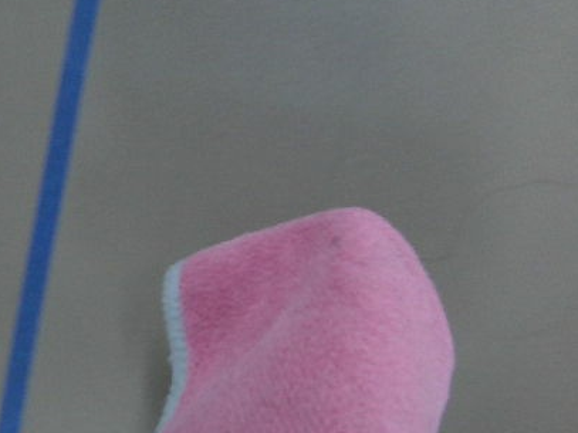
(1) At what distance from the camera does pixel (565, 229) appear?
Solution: 11.3 inches
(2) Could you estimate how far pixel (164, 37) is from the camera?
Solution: 10.9 inches
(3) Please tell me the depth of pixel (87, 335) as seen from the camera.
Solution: 11.0 inches
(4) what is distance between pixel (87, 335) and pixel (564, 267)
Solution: 8.3 inches
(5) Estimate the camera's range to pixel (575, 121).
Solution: 11.3 inches
